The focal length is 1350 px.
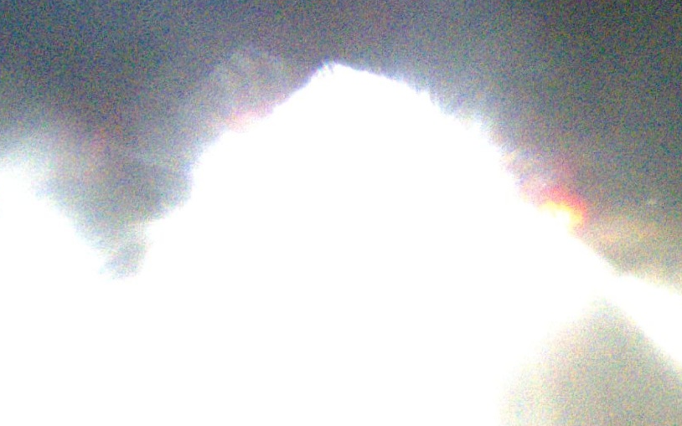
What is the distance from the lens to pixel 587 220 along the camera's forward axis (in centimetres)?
2708

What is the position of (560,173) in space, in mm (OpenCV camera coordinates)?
(4462, -761, 27330)

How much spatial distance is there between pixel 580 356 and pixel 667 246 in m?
16.8

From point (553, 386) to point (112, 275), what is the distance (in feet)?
12.7

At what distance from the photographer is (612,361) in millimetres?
12023

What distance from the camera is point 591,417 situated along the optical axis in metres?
9.20

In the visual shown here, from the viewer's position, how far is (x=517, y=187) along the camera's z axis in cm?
2715

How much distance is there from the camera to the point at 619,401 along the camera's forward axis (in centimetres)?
962

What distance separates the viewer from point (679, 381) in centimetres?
1108

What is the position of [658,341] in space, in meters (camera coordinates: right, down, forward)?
(3.33, 1.29, 13.99)

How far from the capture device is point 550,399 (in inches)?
396

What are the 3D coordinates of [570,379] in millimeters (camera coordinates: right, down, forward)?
(1880, 1302, 10964)

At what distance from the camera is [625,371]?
11.4 metres

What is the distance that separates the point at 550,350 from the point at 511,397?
3339 mm

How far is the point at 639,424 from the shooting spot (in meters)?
8.80
